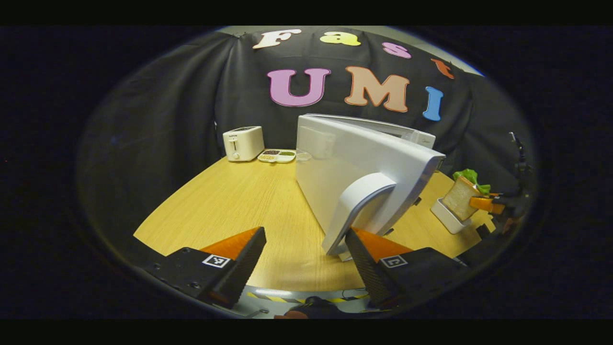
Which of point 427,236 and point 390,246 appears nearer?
point 390,246

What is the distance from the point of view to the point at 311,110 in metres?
0.673

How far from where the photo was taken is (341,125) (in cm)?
18.5

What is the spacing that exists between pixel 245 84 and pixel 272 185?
2.040 ft

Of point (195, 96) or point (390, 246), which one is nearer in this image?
point (390, 246)

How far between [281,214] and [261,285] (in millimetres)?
184

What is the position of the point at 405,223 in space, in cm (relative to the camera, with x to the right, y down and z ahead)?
(24.1, 13.0, 29.7)

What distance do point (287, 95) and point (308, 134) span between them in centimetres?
49.0

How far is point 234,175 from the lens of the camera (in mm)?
479

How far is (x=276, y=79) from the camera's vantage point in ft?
1.945

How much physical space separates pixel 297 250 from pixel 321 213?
0.088 meters

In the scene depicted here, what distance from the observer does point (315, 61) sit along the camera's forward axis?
0.528m

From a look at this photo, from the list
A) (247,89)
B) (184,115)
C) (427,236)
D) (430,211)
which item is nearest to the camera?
(427,236)

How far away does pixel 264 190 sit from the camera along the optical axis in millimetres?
408

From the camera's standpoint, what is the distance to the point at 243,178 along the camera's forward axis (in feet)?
1.527

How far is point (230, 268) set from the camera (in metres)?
0.068

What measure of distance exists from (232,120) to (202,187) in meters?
0.493

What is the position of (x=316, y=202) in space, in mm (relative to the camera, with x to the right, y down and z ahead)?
(20, 60, 295)

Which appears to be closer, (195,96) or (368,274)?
(368,274)

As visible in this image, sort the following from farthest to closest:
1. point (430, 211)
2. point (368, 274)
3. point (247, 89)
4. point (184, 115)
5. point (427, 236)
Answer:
point (247, 89)
point (184, 115)
point (430, 211)
point (427, 236)
point (368, 274)

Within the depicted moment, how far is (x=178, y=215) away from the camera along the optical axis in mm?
269

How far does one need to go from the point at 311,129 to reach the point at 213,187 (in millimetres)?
344

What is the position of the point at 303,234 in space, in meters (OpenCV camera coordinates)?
(-0.005, 0.128, 0.275)
